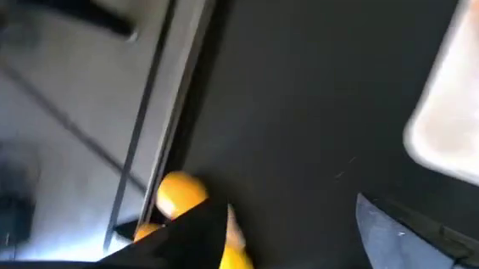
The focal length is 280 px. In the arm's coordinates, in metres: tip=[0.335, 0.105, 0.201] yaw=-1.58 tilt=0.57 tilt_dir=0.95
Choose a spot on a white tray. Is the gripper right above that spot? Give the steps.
White tray: at (453, 145)
Spot straight below the gripper: (368, 168)
Error right in the image ~ 0.075 m
Error up in the image ~ 0.024 m
Image right, in the arm's axes = (cos(yaw), sin(yaw)) = (cos(-1.58), sin(-1.58)) = (-0.009, -1.000)
Image up, in the arm's axes = (-sin(yaw), cos(yaw)) = (1.000, -0.009)
Move = error right * image right + error up * image up = 0.075 * (-0.009, -1.000) + 0.024 * (1.000, -0.009) = (0.023, -0.075) m
New position = tip + move = (0.335, 0.105) + (0.023, -0.075) = (0.358, 0.030) m
Length of the move = sqrt(0.023**2 + (-0.075)**2) = 0.078 m
Lined up (within 0.02 m)? 0.078 >= 0.02, so no
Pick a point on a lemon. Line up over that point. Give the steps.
Lemon: at (181, 194)
Spot straight below the gripper: (368, 168)
Error right in the image ~ -0.230 m
Error up in the image ~ -0.039 m
Image right, in the arm's axes = (cos(yaw), sin(yaw)) = (cos(-1.58), sin(-1.58)) = (-0.009, -1.000)
Image up, in the arm's axes = (-sin(yaw), cos(yaw)) = (1.000, -0.009)
Move = error right * image right + error up * image up = -0.230 * (-0.009, -1.000) + (-0.039) * (1.000, -0.009) = (-0.037, 0.230) m
New position = tip + move = (0.335, 0.105) + (-0.037, 0.230) = (0.298, 0.335) m
Length of the move = sqrt((-0.037)**2 + 0.230**2) = 0.233 m
Lined up before moving (within 0.02 m)? 0.233 >= 0.02, so no
